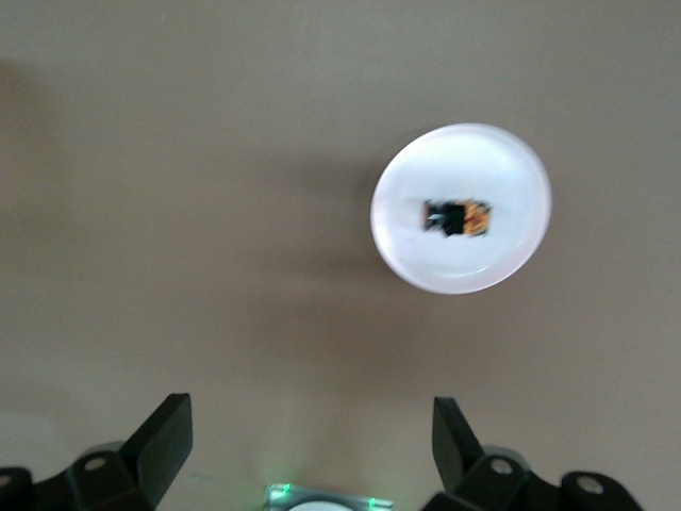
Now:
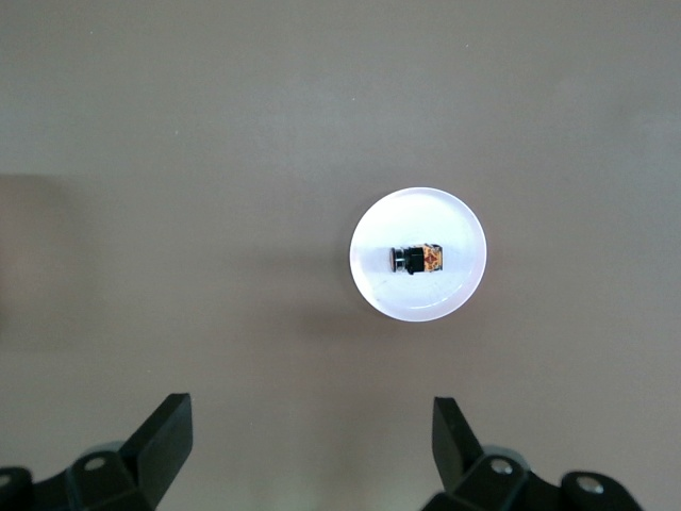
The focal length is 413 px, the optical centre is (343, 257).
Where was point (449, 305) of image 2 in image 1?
[487, 277]
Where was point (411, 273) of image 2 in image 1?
[447, 233]
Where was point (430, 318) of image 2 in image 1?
[461, 291]
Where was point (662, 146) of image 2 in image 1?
out of view
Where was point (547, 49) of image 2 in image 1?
out of view
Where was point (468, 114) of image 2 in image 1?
[560, 26]
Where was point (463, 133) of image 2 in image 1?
[547, 54]
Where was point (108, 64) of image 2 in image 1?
out of view
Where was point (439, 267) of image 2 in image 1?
[484, 231]
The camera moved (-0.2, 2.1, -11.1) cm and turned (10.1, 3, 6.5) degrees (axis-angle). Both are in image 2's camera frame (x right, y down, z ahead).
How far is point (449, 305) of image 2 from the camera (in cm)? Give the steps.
Same point in image 1: (487, 277)
Lens distortion: small
Without the rotation = (487, 277) rotated by (-10.1, -3, -6.5) degrees = (471, 335)
Shift in y = 335 − 305 = 30 px
Pixels from centre = 335 − 257 = 78 px
Depth = (focal length × move down − pixels from centre × move ahead) ÷ shift = (413 × 2.1 − 78 × (-11.1)) ÷ 30 = (867.3 − (-865.8)) ÷ 30 = 1733.1 ÷ 30 = 57.8 cm
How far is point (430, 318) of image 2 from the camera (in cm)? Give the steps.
Same point in image 1: (461, 291)
Lens distortion: small
Without the rotation = (461, 291) rotated by (-10.1, -3, -6.5) degrees = (448, 352)
Shift in y = 352 − 318 = 34 px
Pixels from centre = 352 − 257 = 95 px
Depth = (focal length × move down − pixels from centre × move ahead) ÷ shift = (413 × 2.1 − 95 × (-11.1)) ÷ 34 = (867.3 − (-1054.5)) ÷ 34 = 1921.8 ÷ 34 = 56.5 cm
